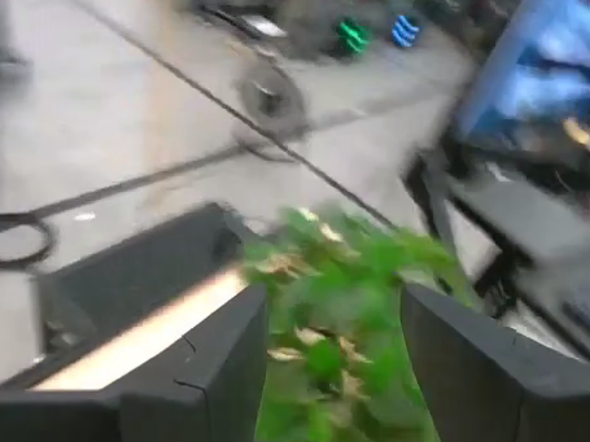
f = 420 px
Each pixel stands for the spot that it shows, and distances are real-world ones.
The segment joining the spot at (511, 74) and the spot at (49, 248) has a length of 170.1 centimetres.
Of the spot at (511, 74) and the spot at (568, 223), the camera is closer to the spot at (511, 74).
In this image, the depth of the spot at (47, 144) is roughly 214.2 centimetres.
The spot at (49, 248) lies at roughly 167.5 centimetres from the camera.
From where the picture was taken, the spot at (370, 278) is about 28.3 centimetres away.
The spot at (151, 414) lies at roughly 4.2 centimetres from the camera.
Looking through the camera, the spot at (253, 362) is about 8.5 centimetres away.
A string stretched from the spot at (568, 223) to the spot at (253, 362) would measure 126.4 centimetres.
